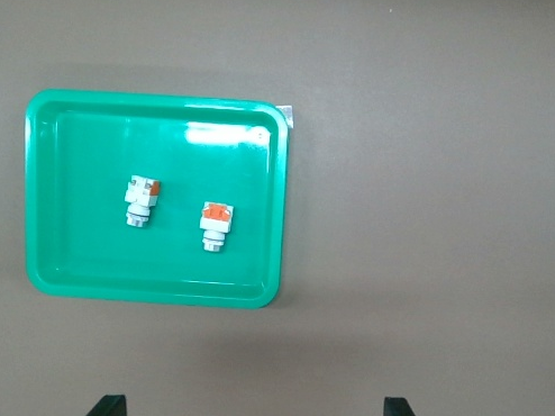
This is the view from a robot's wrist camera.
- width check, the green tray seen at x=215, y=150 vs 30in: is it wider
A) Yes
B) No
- B
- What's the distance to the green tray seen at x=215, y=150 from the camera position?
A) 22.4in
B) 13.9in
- A
